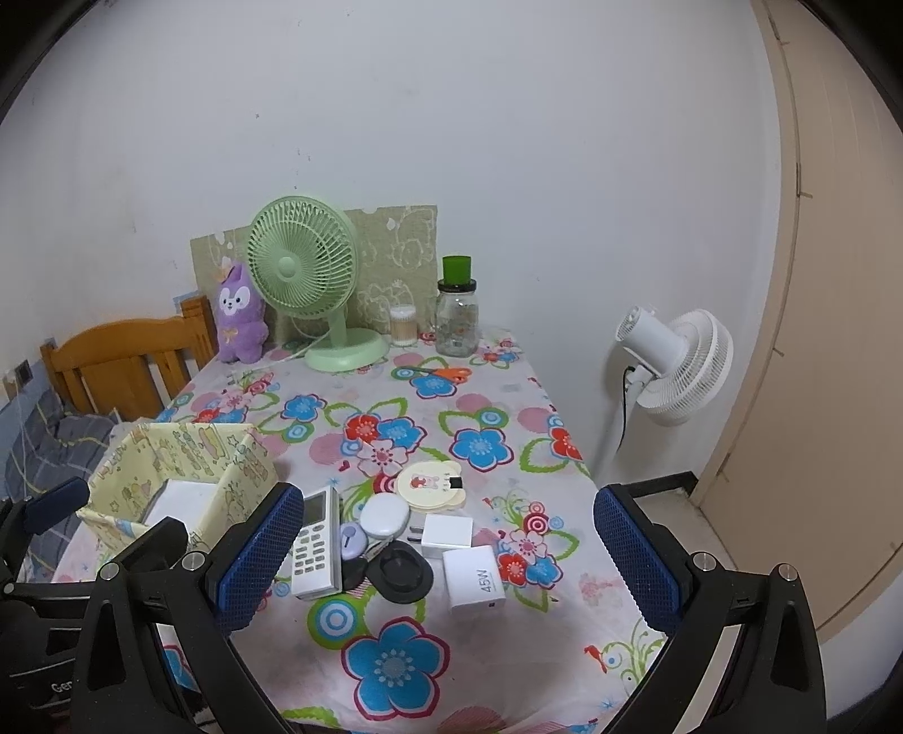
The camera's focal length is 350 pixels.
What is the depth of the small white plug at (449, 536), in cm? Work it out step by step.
True size: about 4.4 cm
Opposite edges: (422, 534), (471, 539)
Size in pixels = sqrt((471 - 422)^2 + (539 - 534)^2) = 49 px
Depth = focal length * true size / size in pixels = 350 * 4.4 / 49 = 31.4 cm
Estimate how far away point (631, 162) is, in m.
0.59
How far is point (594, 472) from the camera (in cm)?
107.3
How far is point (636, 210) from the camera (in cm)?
65.4
